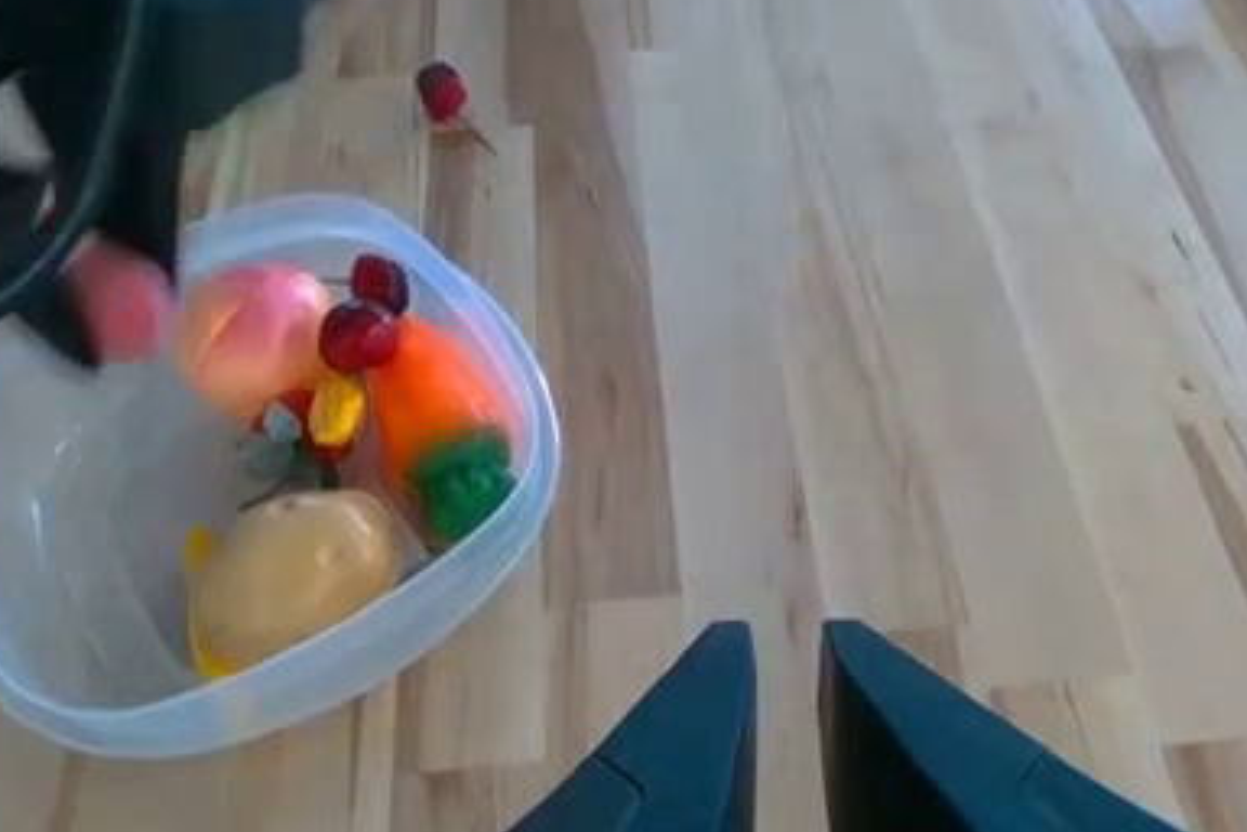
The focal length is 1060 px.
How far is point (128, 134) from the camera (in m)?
0.211
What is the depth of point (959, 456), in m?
0.362
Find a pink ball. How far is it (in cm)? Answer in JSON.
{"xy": [258, 307], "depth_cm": 33.3}
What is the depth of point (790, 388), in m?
0.378
